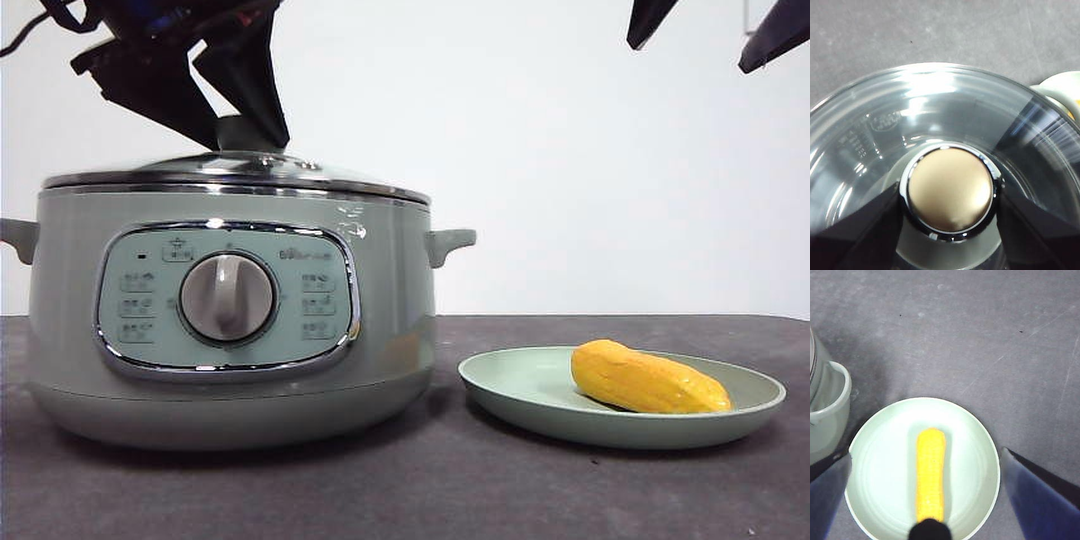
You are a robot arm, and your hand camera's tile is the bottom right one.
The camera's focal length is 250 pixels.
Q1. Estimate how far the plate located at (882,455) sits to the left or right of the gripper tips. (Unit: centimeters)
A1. left by 6.1cm

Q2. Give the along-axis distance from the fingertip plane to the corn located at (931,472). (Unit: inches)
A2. 5.6in

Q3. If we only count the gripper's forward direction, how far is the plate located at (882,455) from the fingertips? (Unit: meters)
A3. 0.194m

